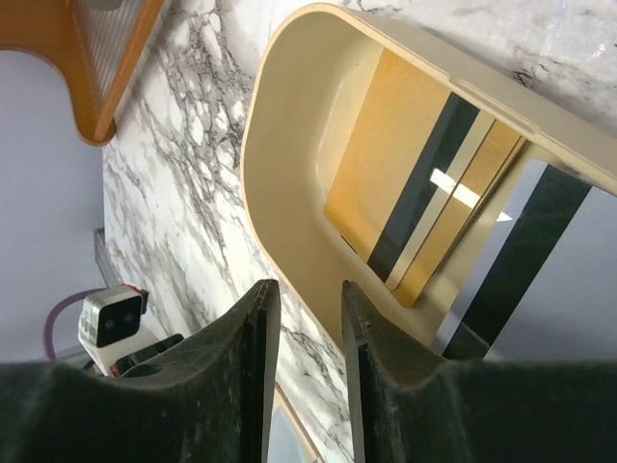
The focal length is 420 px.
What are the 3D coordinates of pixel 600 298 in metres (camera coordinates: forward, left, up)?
(0.107, -0.078, -0.018)

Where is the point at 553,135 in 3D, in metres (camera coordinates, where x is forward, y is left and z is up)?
(0.084, -0.051, 0.020)

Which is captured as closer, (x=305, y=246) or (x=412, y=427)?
(x=412, y=427)

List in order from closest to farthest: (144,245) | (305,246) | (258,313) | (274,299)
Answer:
(258,313) < (274,299) < (305,246) < (144,245)

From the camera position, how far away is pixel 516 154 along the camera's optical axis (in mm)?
123

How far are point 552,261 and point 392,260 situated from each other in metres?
0.064

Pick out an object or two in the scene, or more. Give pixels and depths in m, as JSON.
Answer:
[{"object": "tray", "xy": [337, 87], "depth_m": 0.179}]

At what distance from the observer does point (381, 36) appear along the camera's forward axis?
11.2 cm

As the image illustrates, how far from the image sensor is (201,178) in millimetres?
335

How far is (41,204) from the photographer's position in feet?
2.144

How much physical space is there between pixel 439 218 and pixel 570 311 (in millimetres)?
51

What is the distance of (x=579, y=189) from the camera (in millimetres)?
107

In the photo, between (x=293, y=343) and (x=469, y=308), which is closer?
(x=469, y=308)

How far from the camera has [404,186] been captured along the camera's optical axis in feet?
0.523

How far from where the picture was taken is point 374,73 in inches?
6.36

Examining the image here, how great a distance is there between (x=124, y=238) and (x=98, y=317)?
0.252 metres

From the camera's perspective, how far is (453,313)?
0.146 m

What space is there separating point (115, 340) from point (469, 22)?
35.4 centimetres
